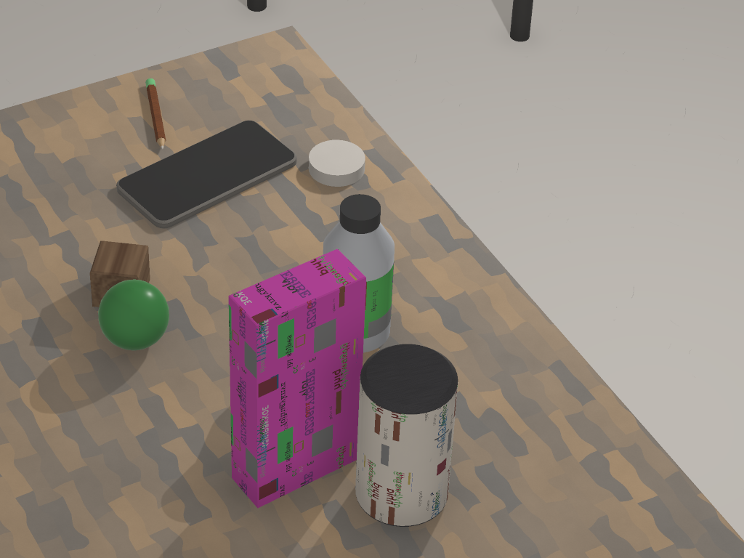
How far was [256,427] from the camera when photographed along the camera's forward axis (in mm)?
1390

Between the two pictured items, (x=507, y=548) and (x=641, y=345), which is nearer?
(x=507, y=548)

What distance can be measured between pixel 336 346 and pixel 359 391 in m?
0.059

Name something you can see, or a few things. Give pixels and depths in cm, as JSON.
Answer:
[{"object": "cap", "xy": [336, 163], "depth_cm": 171.5}, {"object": "ball", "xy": [134, 314], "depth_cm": 152.3}]

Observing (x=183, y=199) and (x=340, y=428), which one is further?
(x=183, y=199)

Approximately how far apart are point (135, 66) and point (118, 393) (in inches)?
53.75

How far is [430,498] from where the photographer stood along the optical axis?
1421 mm

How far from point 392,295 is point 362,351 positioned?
0.690ft

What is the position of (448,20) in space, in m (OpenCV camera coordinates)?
(0.110, -0.370, 2.936)

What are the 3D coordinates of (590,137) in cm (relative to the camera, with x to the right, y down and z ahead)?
(29.3, -18.9, 274.6)

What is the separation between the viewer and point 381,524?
4.721ft

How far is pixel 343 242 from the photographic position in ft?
4.944

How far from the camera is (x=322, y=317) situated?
4.464 ft

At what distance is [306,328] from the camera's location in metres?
1.358

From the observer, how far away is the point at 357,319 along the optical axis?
1.385 m

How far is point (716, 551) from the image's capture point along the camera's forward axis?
143.1 centimetres

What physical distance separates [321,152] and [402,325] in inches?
8.15

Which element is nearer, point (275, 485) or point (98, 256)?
point (275, 485)
